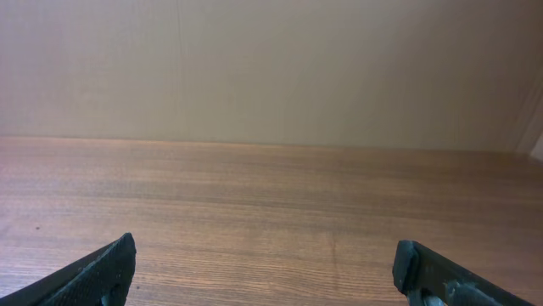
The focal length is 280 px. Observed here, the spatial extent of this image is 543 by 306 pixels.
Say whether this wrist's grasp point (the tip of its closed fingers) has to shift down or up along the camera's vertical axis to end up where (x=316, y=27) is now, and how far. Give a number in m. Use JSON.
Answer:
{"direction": "up", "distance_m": 0.274}

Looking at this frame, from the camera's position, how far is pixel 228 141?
0.643 metres

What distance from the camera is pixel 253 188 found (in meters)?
0.469

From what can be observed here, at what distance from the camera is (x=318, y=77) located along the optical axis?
56.7cm

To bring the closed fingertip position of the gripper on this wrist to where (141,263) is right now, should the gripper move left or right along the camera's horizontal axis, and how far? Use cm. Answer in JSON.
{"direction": "left", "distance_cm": 15.0}

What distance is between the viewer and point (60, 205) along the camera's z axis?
1.377 feet

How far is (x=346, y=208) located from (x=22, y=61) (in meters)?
0.733

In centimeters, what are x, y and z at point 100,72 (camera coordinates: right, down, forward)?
(-36.5, -17.2, 59.1)

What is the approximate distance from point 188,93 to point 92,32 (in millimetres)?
223

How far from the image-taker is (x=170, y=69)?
0.578 meters

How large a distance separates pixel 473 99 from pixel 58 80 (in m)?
0.891

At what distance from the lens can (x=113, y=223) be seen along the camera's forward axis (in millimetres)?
383

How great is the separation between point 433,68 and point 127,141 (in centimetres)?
67.7

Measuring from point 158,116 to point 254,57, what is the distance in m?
0.260

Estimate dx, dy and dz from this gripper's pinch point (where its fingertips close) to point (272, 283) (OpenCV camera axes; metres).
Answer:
(0.005, 0.108, 0.205)

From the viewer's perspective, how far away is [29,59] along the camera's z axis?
0.589 m

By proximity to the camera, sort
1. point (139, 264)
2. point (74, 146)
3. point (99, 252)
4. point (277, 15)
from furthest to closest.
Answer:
point (74, 146)
point (277, 15)
point (139, 264)
point (99, 252)

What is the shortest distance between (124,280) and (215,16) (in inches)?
21.19

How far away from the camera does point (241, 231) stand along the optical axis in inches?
14.69

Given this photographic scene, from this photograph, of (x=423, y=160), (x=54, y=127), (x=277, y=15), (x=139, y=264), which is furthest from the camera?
(x=54, y=127)

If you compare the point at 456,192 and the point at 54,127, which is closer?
the point at 456,192

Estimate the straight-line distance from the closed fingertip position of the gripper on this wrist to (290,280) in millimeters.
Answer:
236

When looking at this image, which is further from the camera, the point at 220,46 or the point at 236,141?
the point at 236,141

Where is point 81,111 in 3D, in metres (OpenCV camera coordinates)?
(-0.436, -0.094, 0.634)

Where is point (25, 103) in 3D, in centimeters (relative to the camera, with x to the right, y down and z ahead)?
(-56.7, -11.4, 63.3)

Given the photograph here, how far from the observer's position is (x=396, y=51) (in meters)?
0.534

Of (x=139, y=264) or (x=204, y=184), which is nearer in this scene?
(x=139, y=264)
